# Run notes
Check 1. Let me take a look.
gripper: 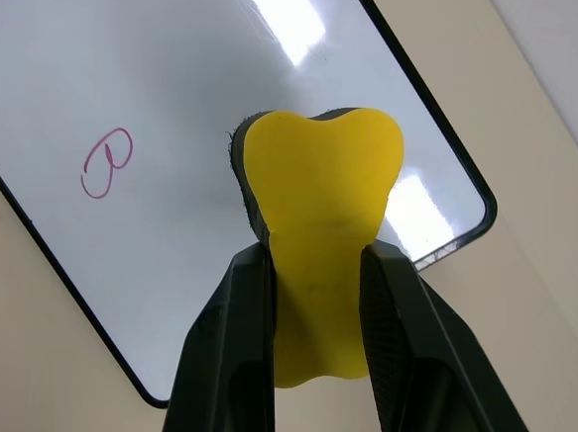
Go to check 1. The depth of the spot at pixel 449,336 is 2.6 inches.
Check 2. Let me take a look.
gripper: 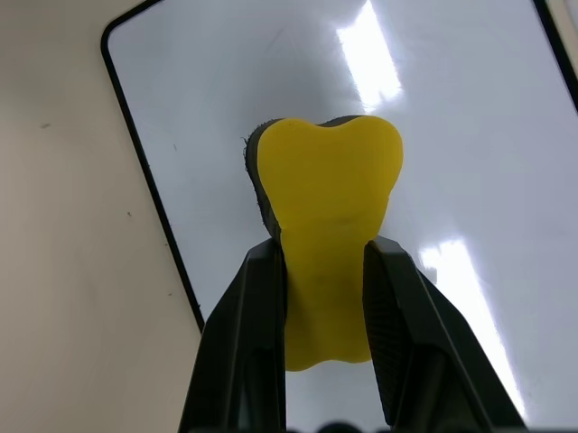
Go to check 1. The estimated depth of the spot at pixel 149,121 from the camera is 7.4 inches.
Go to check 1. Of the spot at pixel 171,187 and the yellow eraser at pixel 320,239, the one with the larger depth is the spot at pixel 171,187.
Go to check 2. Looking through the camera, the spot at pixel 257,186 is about 3.6 inches away.
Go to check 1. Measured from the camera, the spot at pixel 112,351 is 8.1 inches away.
